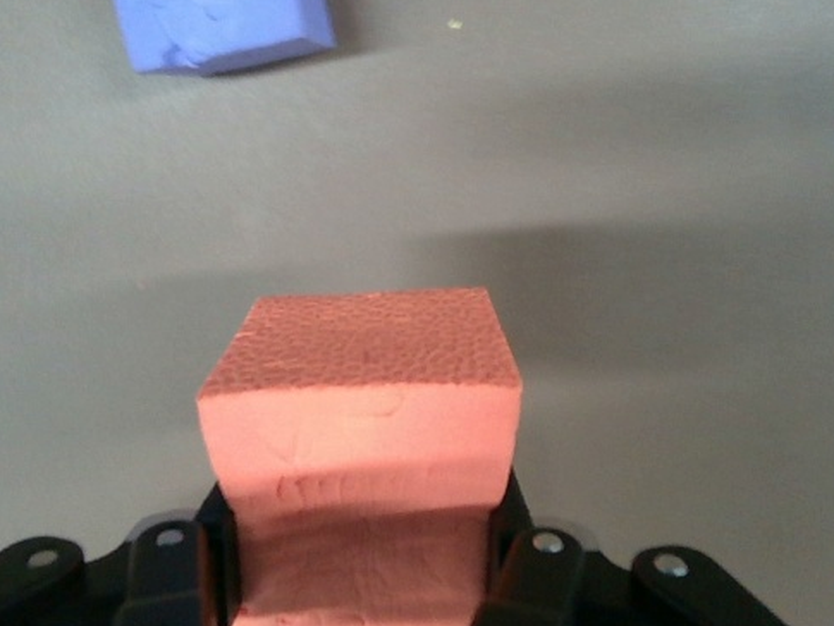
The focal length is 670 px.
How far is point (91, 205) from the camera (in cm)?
30.0
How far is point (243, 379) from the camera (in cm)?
12.0
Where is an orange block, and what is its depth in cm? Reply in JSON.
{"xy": [358, 415], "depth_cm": 11.8}
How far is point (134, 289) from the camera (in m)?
0.309
